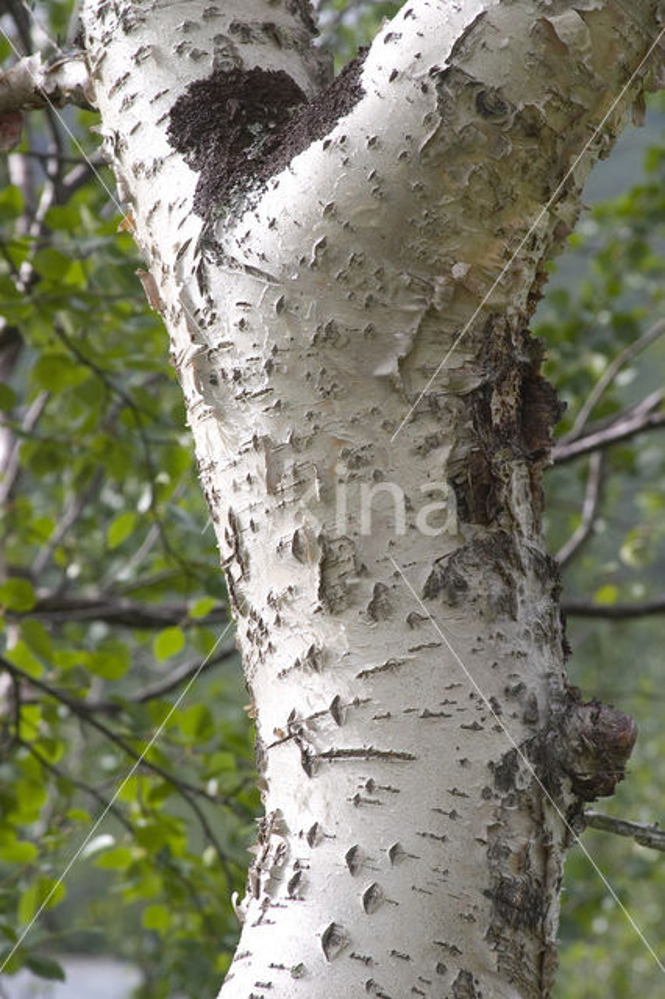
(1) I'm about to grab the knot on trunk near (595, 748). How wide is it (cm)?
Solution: About 4 cm
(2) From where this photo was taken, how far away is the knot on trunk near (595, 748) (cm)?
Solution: About 95 cm
